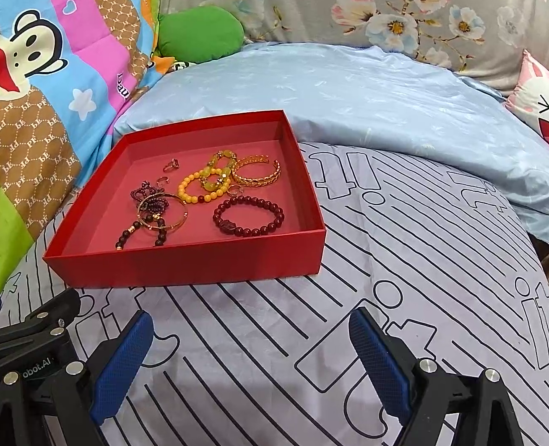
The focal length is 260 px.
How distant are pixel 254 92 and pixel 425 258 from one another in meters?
0.399

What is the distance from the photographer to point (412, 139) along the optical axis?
1.083 feet

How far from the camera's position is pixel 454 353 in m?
0.144

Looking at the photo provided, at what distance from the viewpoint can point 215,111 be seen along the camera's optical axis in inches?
14.85

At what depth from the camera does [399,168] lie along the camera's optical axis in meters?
0.315

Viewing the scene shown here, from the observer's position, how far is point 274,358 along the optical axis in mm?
157

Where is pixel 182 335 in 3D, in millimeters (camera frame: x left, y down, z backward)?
(66, 82, -169)

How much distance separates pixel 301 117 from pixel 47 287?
39.3cm

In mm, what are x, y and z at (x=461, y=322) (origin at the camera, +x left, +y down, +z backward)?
(-157, 77, -161)

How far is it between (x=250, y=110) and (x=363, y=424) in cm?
40.1

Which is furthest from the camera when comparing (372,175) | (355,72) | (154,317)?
(355,72)

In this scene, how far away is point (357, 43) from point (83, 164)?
3.459 feet

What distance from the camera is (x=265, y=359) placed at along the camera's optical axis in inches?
6.17

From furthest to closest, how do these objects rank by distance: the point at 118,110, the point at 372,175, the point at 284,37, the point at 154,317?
the point at 284,37 > the point at 118,110 > the point at 372,175 > the point at 154,317

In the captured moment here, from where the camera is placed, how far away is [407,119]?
0.370 metres

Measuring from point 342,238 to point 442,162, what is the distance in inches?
9.60

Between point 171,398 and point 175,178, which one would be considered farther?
point 175,178

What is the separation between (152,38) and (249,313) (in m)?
0.790

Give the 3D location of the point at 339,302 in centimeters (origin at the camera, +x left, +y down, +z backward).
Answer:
(-5.0, 5.9, -18.6)

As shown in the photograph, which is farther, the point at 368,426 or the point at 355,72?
the point at 355,72

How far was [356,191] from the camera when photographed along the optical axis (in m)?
0.280

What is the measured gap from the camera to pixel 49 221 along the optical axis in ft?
0.913

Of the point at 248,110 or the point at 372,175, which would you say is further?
the point at 248,110
